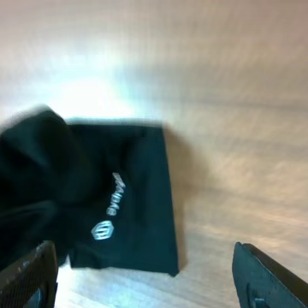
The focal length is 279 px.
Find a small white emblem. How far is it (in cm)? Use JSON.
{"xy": [102, 230], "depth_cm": 34.3}
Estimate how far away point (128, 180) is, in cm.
34.9
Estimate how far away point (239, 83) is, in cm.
31.7
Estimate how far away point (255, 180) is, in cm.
30.6
